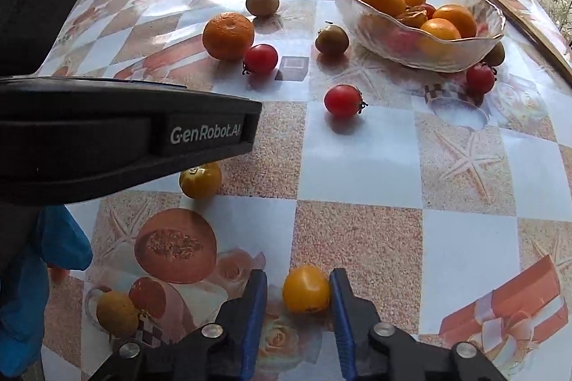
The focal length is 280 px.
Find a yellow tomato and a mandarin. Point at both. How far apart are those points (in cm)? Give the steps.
Yellow tomato: pixel (306, 290), depth: about 11.3 cm
Mandarin: pixel (229, 33), depth: about 15.3 cm
Offset across the image: about 15.7 cm
Depth offset = 15.3 - 11.3 = 4.0 cm
Total distance = sqrt(offset across the image^2 + depth offset^2) = sqrt(15.7^2 + 4.0^2) = 16.2 cm
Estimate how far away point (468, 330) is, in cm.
11.2
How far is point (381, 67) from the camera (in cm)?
16.5
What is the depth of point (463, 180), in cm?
13.6
